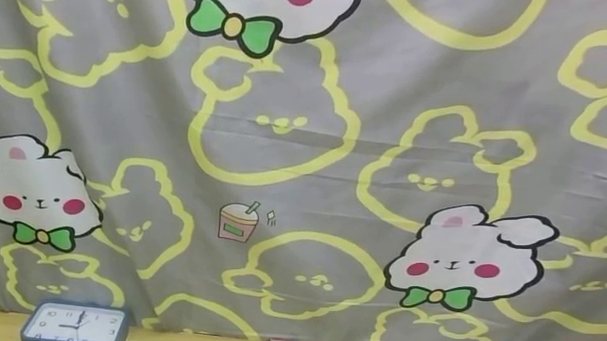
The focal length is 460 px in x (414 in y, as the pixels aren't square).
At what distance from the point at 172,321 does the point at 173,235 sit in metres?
0.183

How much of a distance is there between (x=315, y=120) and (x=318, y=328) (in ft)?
1.192

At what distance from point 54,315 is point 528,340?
0.723 meters

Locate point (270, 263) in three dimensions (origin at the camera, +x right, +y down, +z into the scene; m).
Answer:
(-0.046, 0.148, 0.662)

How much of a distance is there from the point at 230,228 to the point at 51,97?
0.289 metres

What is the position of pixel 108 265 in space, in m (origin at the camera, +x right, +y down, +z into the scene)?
(-0.298, 0.157, 0.664)

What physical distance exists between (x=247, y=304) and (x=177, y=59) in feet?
1.310

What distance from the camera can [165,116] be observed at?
56.6cm

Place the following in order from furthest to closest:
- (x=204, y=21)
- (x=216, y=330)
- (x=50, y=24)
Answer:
(x=216, y=330), (x=204, y=21), (x=50, y=24)

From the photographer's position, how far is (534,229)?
665mm

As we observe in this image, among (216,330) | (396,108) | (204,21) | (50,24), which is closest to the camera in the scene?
(50,24)

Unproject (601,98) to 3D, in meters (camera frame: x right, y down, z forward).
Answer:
(0.318, -0.080, 0.611)

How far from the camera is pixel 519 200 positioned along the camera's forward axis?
66.6 centimetres

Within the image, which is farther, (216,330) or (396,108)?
(216,330)

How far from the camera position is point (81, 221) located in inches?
23.94

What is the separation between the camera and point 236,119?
57.7cm

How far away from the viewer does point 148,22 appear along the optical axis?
51.9 centimetres

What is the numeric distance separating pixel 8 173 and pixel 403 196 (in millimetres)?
523

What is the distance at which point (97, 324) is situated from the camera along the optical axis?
64.0 centimetres

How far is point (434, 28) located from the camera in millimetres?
563

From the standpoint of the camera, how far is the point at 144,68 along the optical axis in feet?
1.773

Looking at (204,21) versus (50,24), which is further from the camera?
(204,21)
